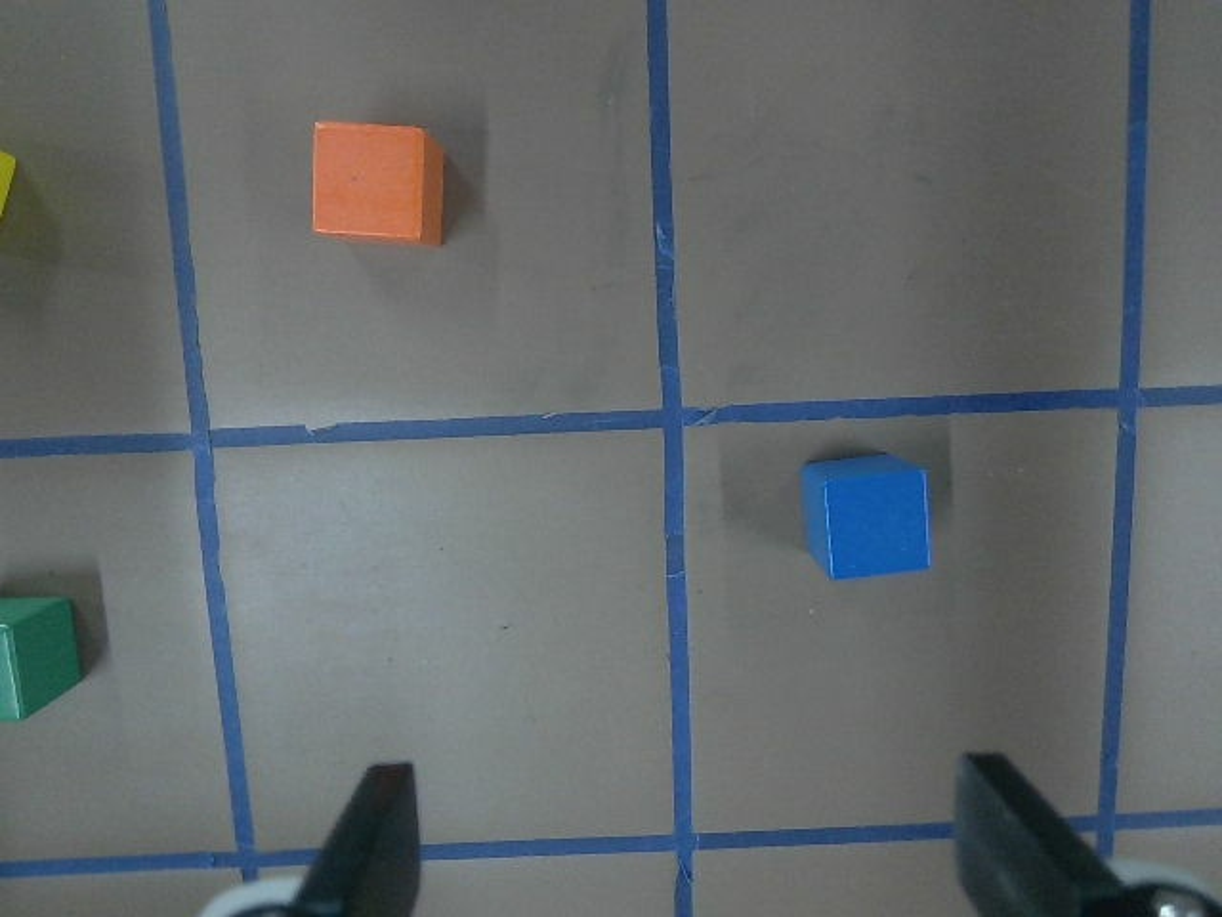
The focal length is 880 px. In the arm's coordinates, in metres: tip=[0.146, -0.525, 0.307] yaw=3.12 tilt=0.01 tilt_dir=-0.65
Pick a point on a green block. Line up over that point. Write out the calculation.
Green block: pixel (41, 663)
Where the gripper would land: (643, 516)
Error right in the picture ≈ -0.309 m
Error up in the picture ≈ -0.066 m
Picture right, in the arm's axes = (cos(yaw), sin(yaw)) = (cos(3.12), sin(3.12)) = (-1.000, 0.022)
Picture up, in the arm's axes = (-sin(yaw), cos(yaw)) = (-0.022, -1.000)
Move = error right × picture right + error up × picture up = -0.309 × (-1.000, 0.022) + (-0.066) × (-0.022, -1.000) = (0.310, 0.059) m
New position = tip + move = (0.146, -0.525) + (0.310, 0.059) = (0.456, -0.466) m
Length of the move = √(0.310² + 0.059²) = 0.316 m
Already lined up (within 0.02 m)? 0.316 ≥ 0.02, so no
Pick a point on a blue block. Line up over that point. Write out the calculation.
Blue block: pixel (867, 505)
Where the gripper would land: (643, 516)
Error right in the picture ≈ 0.105 m
Error up in the picture ≈ 0.011 m
Picture right, in the arm's axes = (cos(yaw), sin(yaw)) = (cos(3.12), sin(3.12)) = (-1.000, 0.022)
Picture up, in the arm's axes = (-sin(yaw), cos(yaw)) = (-0.022, -1.000)
Move = error right × picture right + error up × picture up = 0.105 × (-1.000, 0.022) + 0.011 × (-0.022, -1.000) = (-0.105, -0.009) m
New position = tip + move = (0.146, -0.525) + (-0.105, -0.009) = (0.041, -0.534) m
Length of the move = √((-0.105)² + (-0.009)²) = 0.105 m
Already lined up (within 0.02 m)? 0.105 ≥ 0.02, so no
